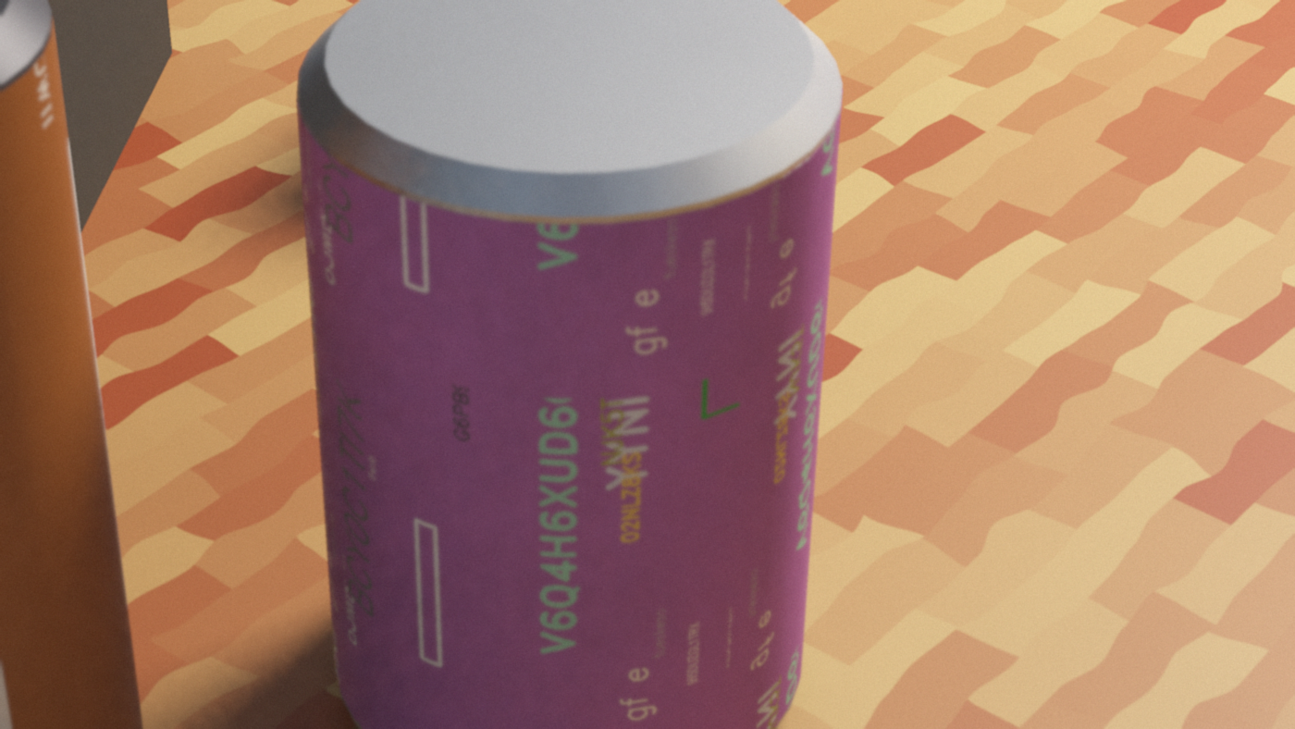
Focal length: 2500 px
**Question:** Can you see whether the point at x=511, y=641 or the point at x=50, y=187 is farther from the camera?
**Answer:** The farther one is the point at x=511, y=641.

**Question:** Measure the point at x=50, y=187 to the point at x=590, y=221, straight line.
**Answer:** Looks like 0.065 m.

**Question:** The point at x=565, y=162 vs the point at x=315, y=554: is the first one nearer the camera?
**Answer:** Yes.

**Question:** what depth is the point at x=590, y=221 at
**Answer:** The camera is 0.311 m from the point at x=590, y=221.

**Question:** Between the point at x=708, y=189 and the point at x=252, y=138, how much farther out is the latter?
**Answer:** Just about 0.226 m.

